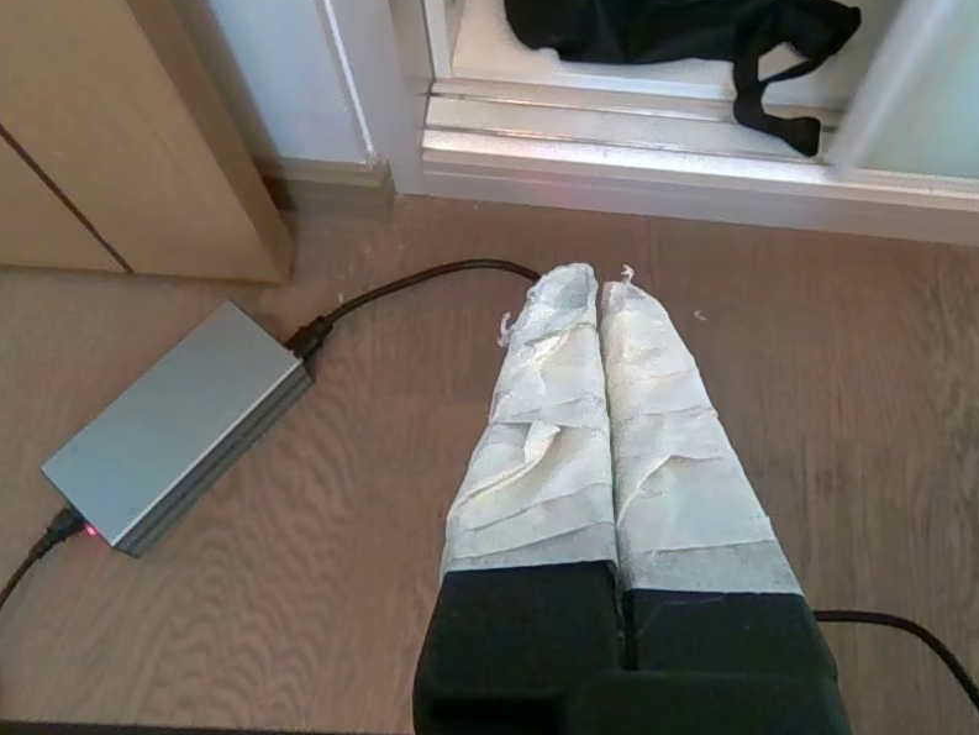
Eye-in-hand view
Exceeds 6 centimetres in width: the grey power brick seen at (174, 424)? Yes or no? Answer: yes
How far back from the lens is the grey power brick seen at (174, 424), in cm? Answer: about 70.4 centimetres
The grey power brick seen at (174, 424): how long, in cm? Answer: about 21.9 centimetres
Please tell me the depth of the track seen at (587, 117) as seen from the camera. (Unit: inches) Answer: about 32.3 inches
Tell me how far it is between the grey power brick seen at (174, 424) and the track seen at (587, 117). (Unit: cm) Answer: about 49.6 centimetres
